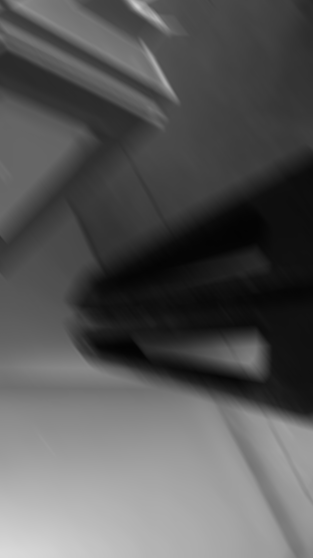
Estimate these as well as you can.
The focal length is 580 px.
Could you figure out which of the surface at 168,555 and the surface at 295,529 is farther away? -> The surface at 295,529.
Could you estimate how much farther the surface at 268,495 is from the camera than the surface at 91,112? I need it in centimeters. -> Approximately 80.6 cm.
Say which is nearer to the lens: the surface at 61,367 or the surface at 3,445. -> The surface at 3,445.
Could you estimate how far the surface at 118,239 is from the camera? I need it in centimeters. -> Approximately 152.7 cm.
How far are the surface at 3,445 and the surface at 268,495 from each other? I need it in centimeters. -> Approximately 62.7 cm.
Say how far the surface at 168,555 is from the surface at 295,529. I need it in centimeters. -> Approximately 37.2 cm.
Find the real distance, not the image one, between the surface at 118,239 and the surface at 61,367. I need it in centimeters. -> Approximately 51.0 cm.
